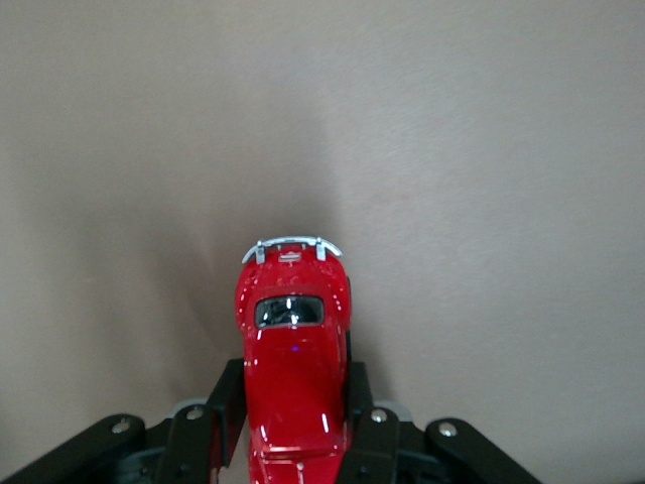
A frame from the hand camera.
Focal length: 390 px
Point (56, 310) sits seventeen centimetres from the camera.
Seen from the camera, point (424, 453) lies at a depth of eleven centimetres.
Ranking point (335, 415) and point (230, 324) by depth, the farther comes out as point (230, 324).
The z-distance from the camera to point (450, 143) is sixteen centimetres.
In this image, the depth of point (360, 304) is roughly seventeen centimetres.
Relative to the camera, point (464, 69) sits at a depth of sixteen centimetres.
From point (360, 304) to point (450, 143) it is eight centimetres.
